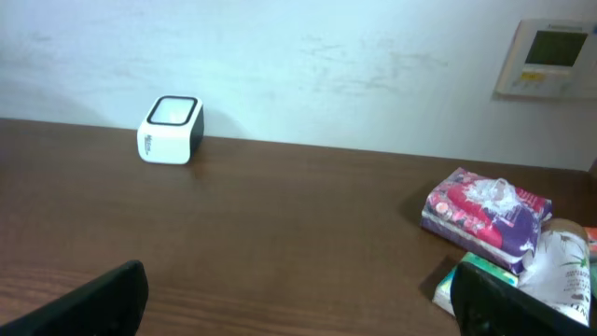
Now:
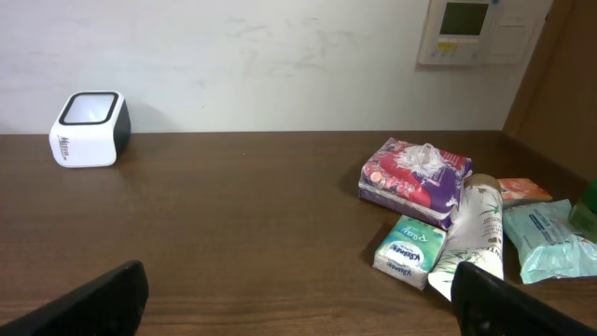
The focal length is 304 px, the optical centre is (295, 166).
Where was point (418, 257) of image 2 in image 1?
hidden
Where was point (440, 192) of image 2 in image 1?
[514, 234]
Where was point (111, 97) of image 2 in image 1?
[191, 102]
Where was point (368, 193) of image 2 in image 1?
[431, 223]
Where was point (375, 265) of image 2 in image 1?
[435, 300]
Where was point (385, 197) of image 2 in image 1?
[450, 230]
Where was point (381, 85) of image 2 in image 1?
[451, 111]
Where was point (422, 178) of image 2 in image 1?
[493, 216]
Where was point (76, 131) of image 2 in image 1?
[159, 130]
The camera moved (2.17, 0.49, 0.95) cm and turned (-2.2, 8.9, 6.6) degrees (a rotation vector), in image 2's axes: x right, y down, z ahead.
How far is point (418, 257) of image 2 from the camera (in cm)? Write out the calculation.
In image 1: hidden, so can't triangulate
Estimated depth ≈ 30.7 cm
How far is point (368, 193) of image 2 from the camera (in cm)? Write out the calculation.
In image 1: (431, 223)
Lens distortion: small
Without the rotation = (431, 223) rotated by (2.2, -8.9, -6.6) degrees = (382, 196)
Disparity in x = 382 - 368 = 14 px
Pixels from centre = 382 - 295 = 87 px
Depth = (focal length * move right - pixels from centre * move ahead) / disparity = (304 * 2.17 - 87 * 0.95) / 14 = (659.68 - 82.65) / 14 = 577.03 / 14 = 41.2 cm
